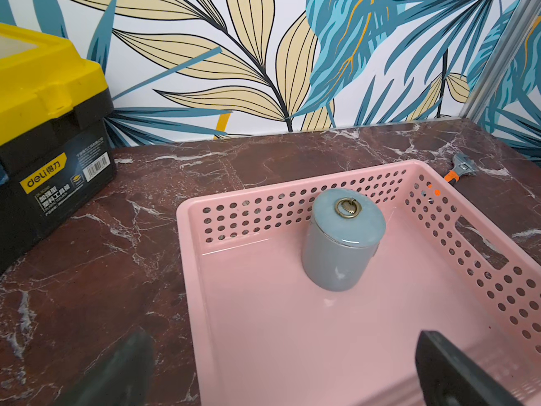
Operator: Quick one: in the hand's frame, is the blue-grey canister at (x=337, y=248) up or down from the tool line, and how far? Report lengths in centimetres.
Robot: down: 9.1cm
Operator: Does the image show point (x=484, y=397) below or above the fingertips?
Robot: below
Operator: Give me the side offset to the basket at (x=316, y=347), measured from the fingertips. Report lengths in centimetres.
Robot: right: 3.4cm
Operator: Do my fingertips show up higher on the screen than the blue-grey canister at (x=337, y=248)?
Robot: no
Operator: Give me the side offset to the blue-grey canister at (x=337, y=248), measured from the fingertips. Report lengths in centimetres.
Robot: right: 5.5cm
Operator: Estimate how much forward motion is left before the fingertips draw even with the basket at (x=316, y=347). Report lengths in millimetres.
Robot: approximately 120mm
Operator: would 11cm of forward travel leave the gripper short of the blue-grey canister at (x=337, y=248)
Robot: yes
